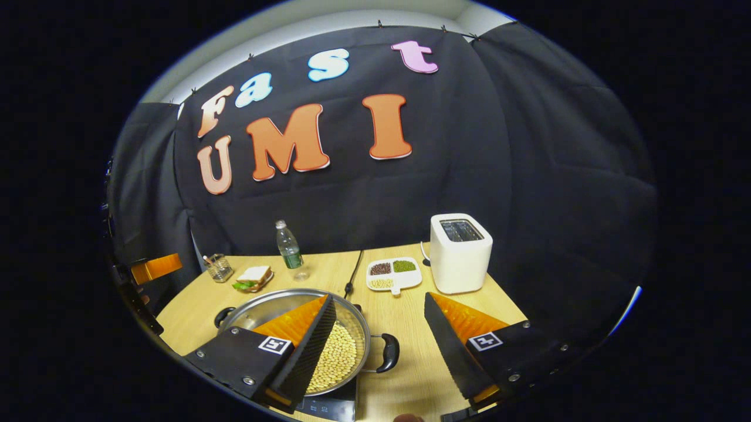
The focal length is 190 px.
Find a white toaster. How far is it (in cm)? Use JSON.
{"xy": [460, 238], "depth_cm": 39.8}
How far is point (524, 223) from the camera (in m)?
0.632
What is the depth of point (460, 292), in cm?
40.2
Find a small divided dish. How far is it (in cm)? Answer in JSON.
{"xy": [389, 280], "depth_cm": 50.5}
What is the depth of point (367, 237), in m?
0.787
